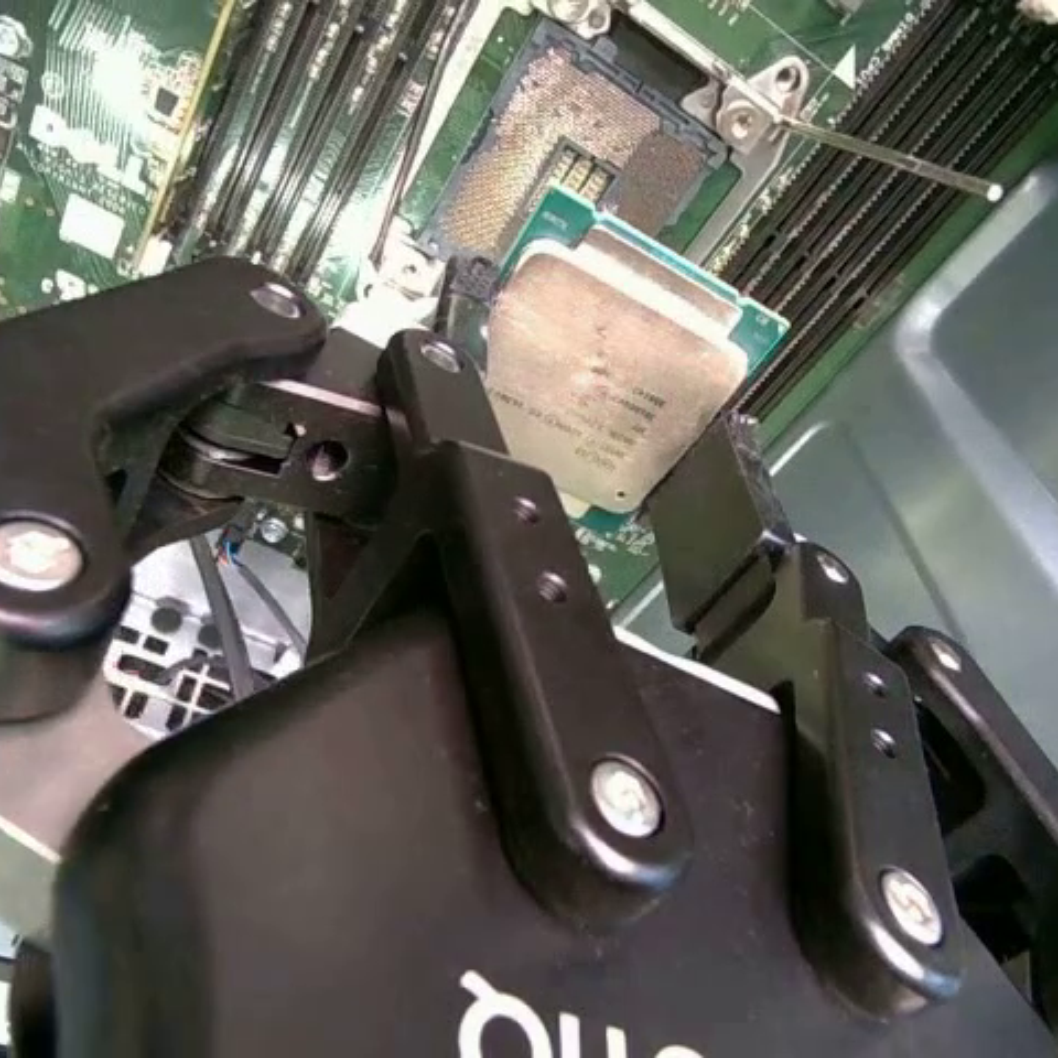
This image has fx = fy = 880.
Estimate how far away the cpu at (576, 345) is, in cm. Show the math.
Real span ≈ 4.4 cm
Edge pixels: (494, 294), (706, 425)
Span in pixels = sqrt((706 - 494)^2 + (425 - 294)^2) = 249 px
Distance from the camera = focal length * real span / span in pixels = 880 * 4.4 / 249 = 15.6 cm
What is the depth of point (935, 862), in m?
0.079
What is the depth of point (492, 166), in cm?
20.3
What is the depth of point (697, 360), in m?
0.147
